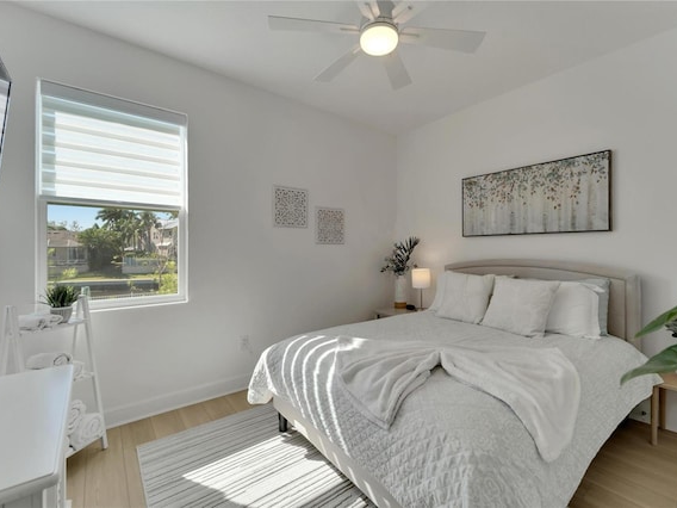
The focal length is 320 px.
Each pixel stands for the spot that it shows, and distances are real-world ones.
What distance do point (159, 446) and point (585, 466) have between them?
2419 millimetres

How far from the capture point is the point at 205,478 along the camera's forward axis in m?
1.83

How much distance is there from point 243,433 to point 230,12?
282 centimetres

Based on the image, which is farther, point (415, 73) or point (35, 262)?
point (415, 73)

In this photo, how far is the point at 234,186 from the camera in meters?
2.94

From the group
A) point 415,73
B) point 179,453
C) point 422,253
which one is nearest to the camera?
point 179,453

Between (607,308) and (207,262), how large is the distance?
3160 mm

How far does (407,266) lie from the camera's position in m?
4.01

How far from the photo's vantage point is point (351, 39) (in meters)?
2.39

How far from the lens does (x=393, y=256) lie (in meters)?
4.15

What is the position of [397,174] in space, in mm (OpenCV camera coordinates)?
(791, -1051, 4244)

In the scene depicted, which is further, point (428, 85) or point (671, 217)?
point (428, 85)

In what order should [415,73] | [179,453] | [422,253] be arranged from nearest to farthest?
1. [179,453]
2. [415,73]
3. [422,253]

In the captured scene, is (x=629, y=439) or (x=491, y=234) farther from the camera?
(x=491, y=234)

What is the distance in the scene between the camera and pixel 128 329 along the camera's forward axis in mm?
2457

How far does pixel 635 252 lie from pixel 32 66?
14.3ft

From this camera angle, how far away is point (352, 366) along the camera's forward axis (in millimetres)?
1667

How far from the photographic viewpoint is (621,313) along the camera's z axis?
2.28 m

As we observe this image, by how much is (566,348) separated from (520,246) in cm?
126

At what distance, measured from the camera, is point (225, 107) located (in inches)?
115

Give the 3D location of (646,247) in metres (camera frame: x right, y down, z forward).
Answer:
(2.26, -0.05, 2.28)

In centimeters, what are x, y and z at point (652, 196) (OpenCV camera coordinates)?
(228, -42, 226)

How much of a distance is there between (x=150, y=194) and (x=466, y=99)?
3.05 metres
